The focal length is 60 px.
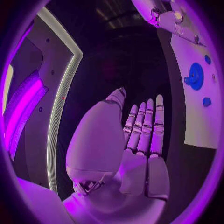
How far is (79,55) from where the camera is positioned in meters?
1.322

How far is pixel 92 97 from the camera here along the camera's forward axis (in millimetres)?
828

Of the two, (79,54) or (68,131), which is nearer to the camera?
(68,131)

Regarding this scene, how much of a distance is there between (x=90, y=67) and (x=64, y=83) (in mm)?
650

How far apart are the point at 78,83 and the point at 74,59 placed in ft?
2.388

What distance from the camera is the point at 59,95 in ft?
3.326

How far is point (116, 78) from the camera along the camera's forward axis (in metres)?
0.746

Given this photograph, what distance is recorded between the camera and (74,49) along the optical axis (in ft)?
3.905

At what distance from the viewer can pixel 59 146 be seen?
0.887m

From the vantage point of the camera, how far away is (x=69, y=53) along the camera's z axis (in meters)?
1.108

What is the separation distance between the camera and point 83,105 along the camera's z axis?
0.857 meters

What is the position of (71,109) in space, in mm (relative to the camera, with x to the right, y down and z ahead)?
(-716, -38, 955)

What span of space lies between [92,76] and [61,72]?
0.852 meters

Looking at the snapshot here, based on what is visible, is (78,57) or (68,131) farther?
(78,57)

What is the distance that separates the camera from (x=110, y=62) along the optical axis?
0.868 metres

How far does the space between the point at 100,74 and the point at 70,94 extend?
0.711 m

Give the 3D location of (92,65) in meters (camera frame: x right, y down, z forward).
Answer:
(-0.395, -0.720, 1.050)

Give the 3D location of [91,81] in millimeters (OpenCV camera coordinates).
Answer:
(-341, -389, 925)

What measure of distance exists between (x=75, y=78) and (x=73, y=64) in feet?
1.375

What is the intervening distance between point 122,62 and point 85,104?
702 millimetres
